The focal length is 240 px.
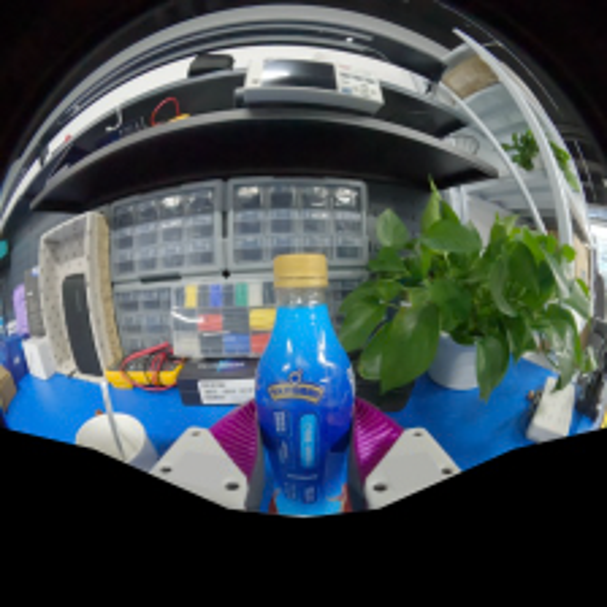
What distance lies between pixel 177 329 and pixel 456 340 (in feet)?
1.47

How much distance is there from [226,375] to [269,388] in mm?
268

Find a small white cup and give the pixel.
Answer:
(112, 434)

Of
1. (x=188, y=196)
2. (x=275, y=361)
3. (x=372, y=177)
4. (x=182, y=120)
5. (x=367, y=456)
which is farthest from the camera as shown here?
(x=372, y=177)

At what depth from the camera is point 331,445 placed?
10.1 cm

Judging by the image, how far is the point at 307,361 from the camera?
0.10 m

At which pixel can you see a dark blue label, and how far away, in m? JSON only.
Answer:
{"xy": [304, 396], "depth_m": 0.095}

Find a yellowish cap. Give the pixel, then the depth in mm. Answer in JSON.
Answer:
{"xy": [302, 272], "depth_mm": 103}

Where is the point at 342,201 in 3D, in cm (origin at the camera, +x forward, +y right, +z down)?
(43.4, 7.4, -19.8)

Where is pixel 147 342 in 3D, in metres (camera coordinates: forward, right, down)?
(0.420, -0.337, 0.087)

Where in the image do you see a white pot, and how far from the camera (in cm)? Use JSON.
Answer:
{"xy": [467, 364], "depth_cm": 30.3}

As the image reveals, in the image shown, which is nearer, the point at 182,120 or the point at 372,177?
the point at 182,120

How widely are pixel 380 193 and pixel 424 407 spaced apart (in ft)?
1.80

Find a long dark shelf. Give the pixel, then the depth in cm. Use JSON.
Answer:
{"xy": [272, 117], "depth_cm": 26.6}

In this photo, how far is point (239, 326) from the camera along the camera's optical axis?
38.8 centimetres

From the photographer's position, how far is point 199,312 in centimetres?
38.1

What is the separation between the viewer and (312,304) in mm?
106

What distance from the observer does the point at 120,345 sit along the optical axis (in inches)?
15.76

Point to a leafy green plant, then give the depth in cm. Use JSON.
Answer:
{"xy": [467, 294], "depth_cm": 21.0}

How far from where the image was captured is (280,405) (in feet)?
0.32

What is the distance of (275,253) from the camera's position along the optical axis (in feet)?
1.42

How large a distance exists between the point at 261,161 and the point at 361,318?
39.9 cm

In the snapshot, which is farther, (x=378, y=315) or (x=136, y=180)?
(x=136, y=180)
